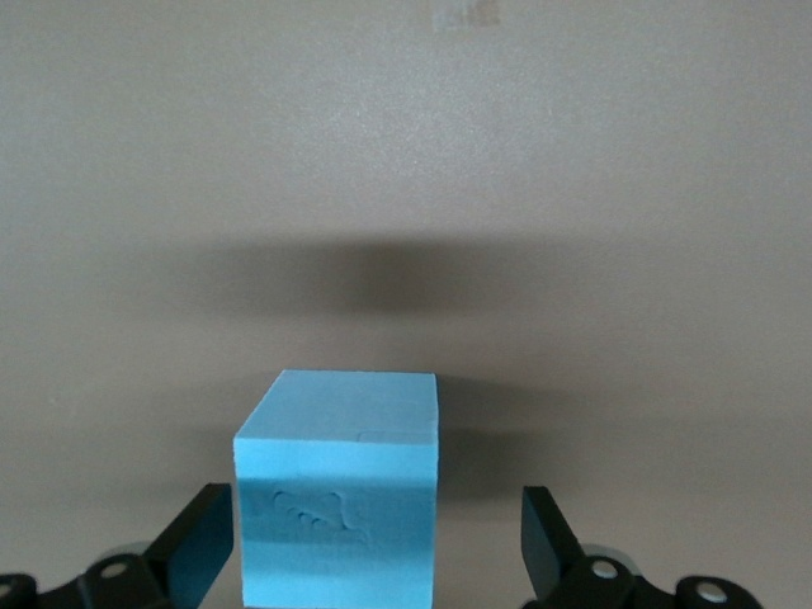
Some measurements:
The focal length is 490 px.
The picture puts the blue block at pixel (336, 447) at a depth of 13.8 cm.
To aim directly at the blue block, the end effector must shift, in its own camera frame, up.
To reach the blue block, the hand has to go left.
